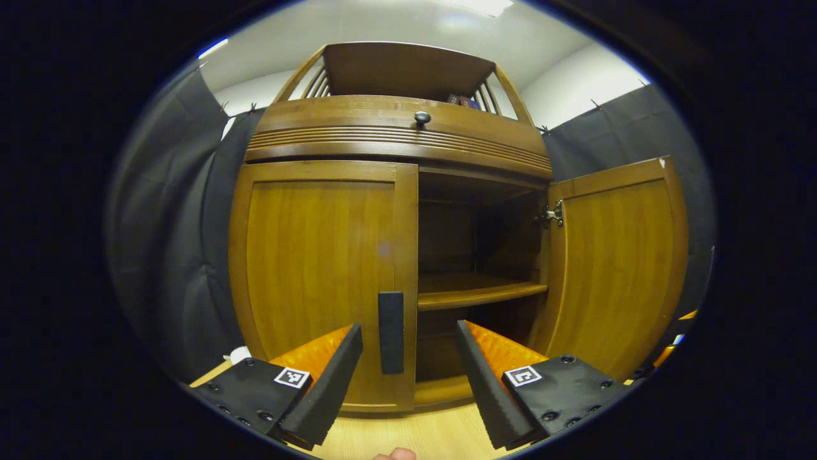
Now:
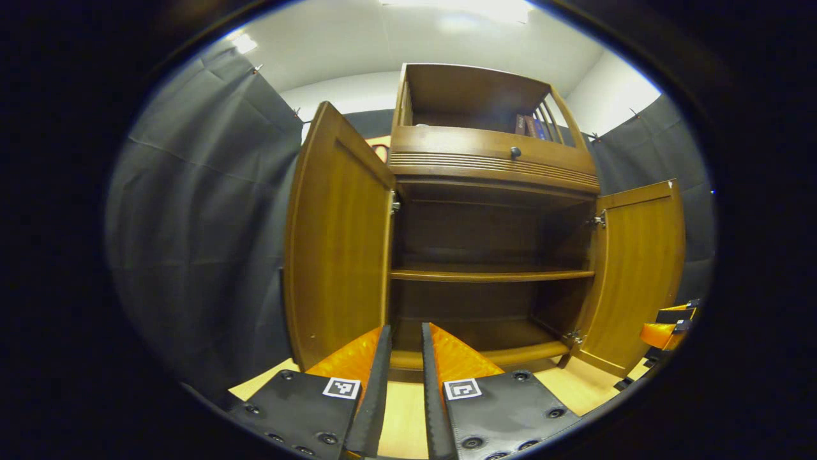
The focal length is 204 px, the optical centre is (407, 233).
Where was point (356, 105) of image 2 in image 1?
hidden
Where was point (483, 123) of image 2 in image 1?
hidden
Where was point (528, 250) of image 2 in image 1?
[458, 255]
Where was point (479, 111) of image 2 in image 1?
[406, 95]
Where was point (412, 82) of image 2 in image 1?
[330, 64]
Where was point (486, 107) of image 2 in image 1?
[414, 90]
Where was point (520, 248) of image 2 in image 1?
[448, 253]
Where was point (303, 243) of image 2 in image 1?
moved
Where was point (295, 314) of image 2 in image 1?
moved
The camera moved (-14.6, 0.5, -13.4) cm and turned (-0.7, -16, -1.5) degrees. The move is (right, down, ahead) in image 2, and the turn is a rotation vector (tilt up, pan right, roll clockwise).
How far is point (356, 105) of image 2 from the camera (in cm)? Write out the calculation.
Same point in image 1: hidden, so can't triangulate
Depth by eye: about 118.5 cm
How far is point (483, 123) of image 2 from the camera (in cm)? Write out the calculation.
Same point in image 1: hidden, so can't triangulate
Depth by eye: about 80.6 cm
